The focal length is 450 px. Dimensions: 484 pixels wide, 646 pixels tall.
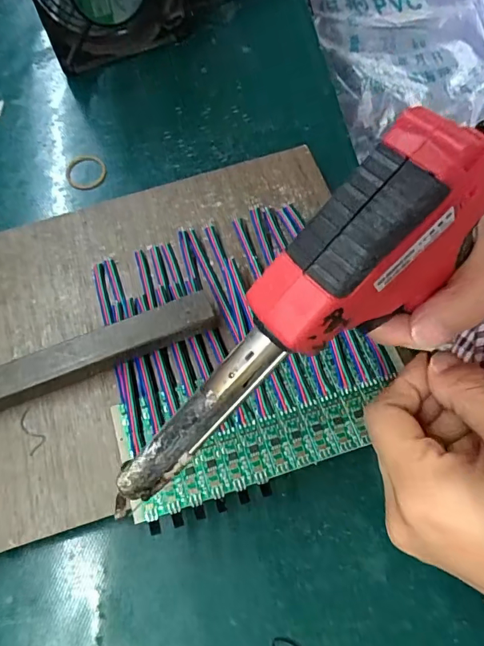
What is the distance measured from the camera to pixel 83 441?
24.9 centimetres

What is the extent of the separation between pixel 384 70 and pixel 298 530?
82.9cm

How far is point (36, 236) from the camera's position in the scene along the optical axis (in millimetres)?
305

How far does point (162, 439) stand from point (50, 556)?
15.0 centimetres

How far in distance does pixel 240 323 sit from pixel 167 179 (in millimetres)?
161

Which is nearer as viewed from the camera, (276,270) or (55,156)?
(276,270)

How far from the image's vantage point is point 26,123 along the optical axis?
390 millimetres

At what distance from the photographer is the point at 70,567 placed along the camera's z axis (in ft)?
0.822

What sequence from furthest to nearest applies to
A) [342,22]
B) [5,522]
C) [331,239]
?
[342,22] > [5,522] > [331,239]

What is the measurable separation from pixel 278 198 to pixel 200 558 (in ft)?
0.760

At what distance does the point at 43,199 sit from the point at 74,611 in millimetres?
290

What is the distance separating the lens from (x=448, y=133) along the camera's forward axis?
131mm

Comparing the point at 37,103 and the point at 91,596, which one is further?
the point at 37,103

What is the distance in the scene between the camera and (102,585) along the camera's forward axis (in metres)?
0.246

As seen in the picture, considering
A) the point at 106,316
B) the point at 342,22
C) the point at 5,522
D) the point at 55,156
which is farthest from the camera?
the point at 342,22

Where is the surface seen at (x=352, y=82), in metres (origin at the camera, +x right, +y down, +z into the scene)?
(0.183, -0.399, 0.782)

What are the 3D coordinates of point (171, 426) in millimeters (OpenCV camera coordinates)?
(-26, 39, 166)

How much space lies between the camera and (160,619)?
0.237 metres

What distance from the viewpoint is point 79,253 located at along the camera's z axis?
0.299 m

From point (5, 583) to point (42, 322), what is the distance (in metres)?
0.152

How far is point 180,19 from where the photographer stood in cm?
41.5

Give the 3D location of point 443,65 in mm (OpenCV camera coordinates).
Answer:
(357, -455, 841)

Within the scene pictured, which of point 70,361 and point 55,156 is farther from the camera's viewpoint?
point 55,156
